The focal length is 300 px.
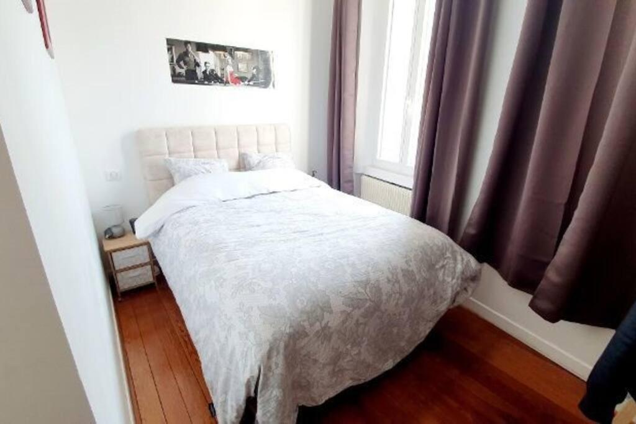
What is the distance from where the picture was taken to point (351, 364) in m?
1.33

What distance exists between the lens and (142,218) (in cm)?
213

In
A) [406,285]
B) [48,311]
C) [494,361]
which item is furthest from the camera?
[494,361]

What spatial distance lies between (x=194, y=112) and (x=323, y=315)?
2247mm

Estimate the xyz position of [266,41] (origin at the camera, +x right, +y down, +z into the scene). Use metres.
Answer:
(-0.49, -1.60, 2.83)

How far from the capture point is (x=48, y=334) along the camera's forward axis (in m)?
0.39

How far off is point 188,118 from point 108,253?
127 centimetres

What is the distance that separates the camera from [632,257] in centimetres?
140

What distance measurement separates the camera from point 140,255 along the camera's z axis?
229cm

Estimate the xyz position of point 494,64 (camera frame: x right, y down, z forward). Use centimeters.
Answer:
(111, -93, 190)

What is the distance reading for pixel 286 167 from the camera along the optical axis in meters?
2.88

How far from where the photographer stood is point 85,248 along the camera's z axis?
1177 mm

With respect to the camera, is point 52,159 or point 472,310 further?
point 472,310

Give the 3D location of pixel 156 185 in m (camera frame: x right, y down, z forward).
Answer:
(-1.35, -0.22, 2.53)

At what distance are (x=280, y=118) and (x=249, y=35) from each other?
78 centimetres

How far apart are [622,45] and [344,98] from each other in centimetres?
201

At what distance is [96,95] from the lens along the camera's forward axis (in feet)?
7.37

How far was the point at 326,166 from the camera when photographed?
11.7ft

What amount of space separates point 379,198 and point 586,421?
206cm

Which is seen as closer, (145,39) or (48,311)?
(48,311)

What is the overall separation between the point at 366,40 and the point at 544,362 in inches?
117

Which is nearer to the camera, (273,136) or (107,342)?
(107,342)

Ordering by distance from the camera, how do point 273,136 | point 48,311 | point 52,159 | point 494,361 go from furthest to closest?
point 273,136, point 494,361, point 52,159, point 48,311
